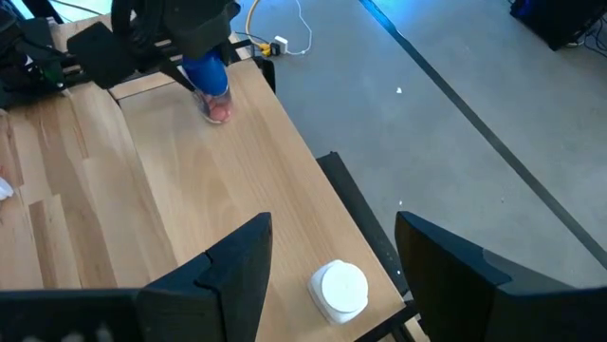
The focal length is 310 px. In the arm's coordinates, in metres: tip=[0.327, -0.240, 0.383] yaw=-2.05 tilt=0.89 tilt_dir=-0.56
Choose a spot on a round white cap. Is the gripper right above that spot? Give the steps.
Round white cap: at (344, 286)
Going straight down, the gripper lands at: (299, 304)
Gap right in the image ≈ 0.032 m
Gap up in the image ≈ 0.004 m
Image right, in the arm's axes = (cos(yaw), sin(yaw)) = (cos(-2.05), sin(-2.05)) = (-0.461, -0.887)
Image up, in the arm's axes = (-sin(yaw), cos(yaw)) = (0.887, -0.461)
Move = gap right · image right + gap up · image up = 0.032 · (-0.461, -0.887) + 0.004 · (0.887, -0.461) = (-0.011, -0.030) m
New position = tip + move = (0.327, -0.240) + (-0.011, -0.030) = (0.316, -0.270) m
Distance to move = √((-0.011)² + (-0.030)²) = 0.032 m
Lined up (within 0.02 m)? 0.032 ≥ 0.02, so no
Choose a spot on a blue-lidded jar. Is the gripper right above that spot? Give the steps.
Blue-lidded jar: at (205, 69)
Going straight down, the gripper lands at: (299, 304)
Gap right in the image ≈ -0.112 m
Gap up in the image ≈ 0.225 m
Image right, in the arm's axes = (cos(yaw), sin(yaw)) = (cos(-2.05), sin(-2.05)) = (-0.461, -0.887)
Image up, in the arm's axes = (-sin(yaw), cos(yaw)) = (0.887, -0.461)
Move = gap right · image right + gap up · image up = -0.112 · (-0.461, -0.887) + 0.225 · (0.887, -0.461) = (0.251, -0.004) m
New position = tip + move = (0.327, -0.240) + (0.251, -0.004) = (0.578, -0.244) m
Distance to move = √(0.251² + (-0.004)²) = 0.251 m
Lined up (within 0.02 m)? 0.251 ≥ 0.02, so no
